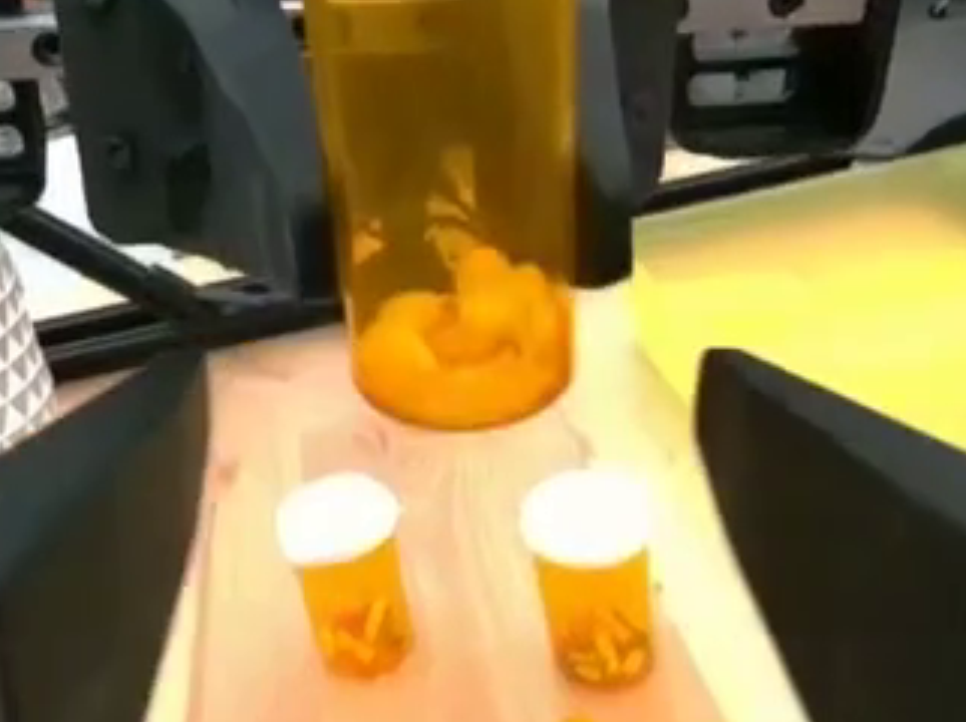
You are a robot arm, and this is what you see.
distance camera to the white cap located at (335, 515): 14.7 inches
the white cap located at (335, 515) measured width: 1.9 inches
